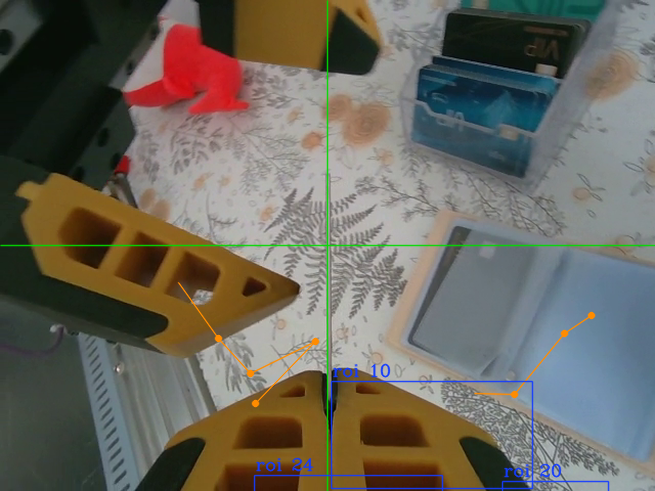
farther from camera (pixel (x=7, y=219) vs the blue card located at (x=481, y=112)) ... The blue card located at (x=481, y=112).
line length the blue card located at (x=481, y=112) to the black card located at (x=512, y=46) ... 1.7 in.
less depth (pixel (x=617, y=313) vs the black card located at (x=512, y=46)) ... Pixel (x=617, y=313).
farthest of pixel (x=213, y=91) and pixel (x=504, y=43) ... Pixel (x=213, y=91).
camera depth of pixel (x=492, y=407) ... 9.3 in.
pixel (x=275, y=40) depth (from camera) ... 6.2 in.
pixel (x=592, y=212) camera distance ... 9.6 in.
